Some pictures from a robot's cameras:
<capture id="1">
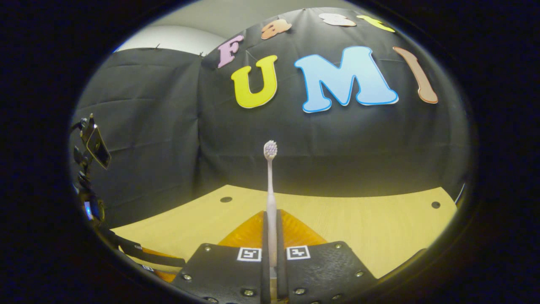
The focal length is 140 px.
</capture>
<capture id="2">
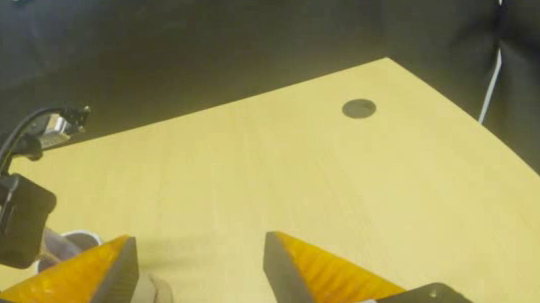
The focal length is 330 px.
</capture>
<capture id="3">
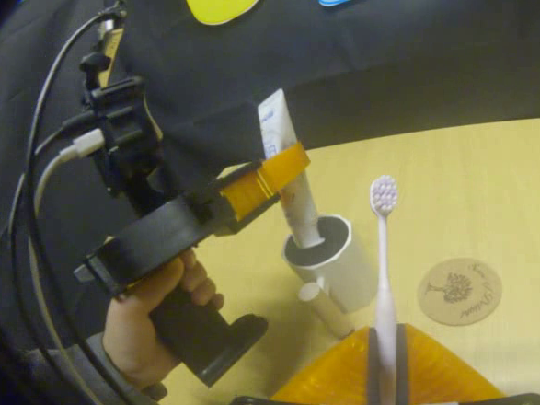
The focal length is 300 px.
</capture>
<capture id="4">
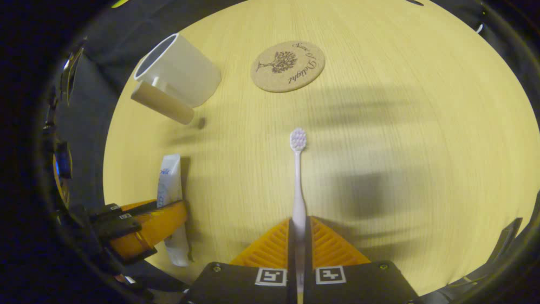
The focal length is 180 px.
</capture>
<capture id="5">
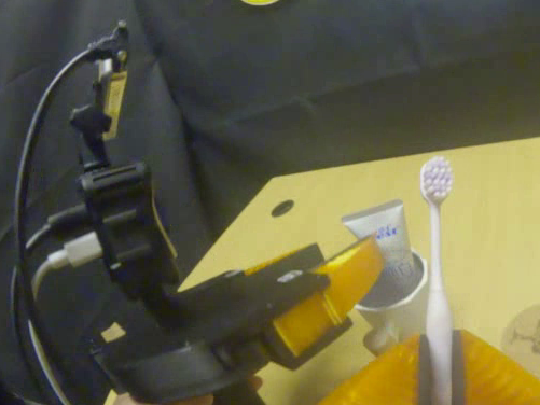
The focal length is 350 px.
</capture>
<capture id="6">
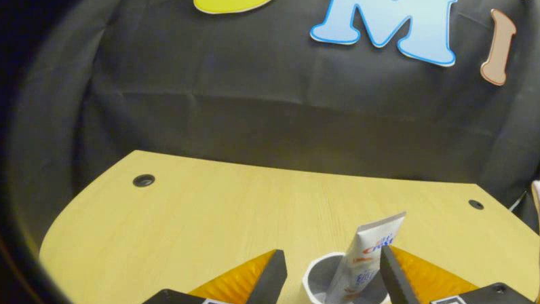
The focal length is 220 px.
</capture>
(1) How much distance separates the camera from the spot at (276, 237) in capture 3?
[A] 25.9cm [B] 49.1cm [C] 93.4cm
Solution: [B] 49.1cm
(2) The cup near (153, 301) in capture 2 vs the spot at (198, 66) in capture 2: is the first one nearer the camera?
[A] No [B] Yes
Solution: [B] Yes
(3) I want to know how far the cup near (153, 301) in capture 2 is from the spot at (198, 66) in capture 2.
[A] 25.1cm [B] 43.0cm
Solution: [B] 43.0cm
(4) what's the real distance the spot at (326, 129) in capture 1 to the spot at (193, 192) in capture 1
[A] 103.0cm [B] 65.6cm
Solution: [A] 103.0cm
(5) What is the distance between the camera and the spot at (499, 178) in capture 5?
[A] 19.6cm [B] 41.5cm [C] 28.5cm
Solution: [B] 41.5cm
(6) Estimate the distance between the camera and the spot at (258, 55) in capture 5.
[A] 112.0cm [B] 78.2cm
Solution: [B] 78.2cm
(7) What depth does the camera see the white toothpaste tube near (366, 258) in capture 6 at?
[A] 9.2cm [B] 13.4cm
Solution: [B] 13.4cm
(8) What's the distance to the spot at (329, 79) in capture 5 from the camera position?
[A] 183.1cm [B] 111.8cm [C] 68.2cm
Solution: [C] 68.2cm
